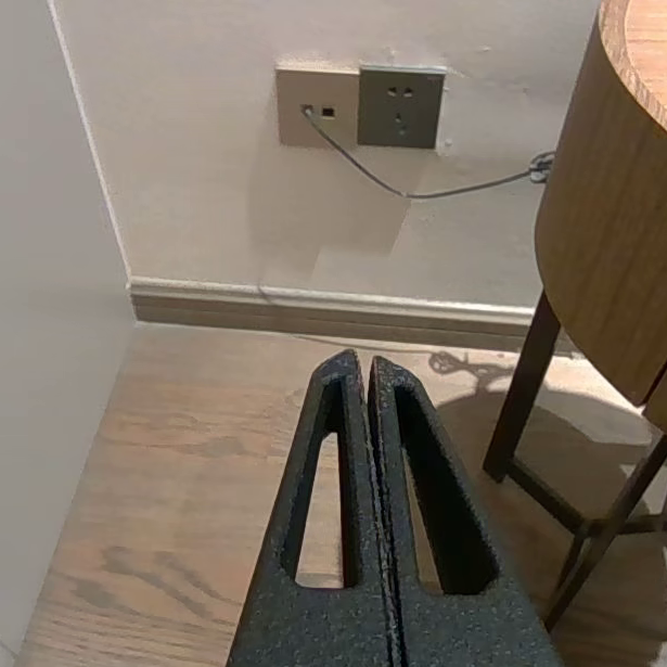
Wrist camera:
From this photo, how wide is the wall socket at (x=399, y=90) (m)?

It measures about 0.091 m.

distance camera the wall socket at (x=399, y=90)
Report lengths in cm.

It's 77.9 cm away.

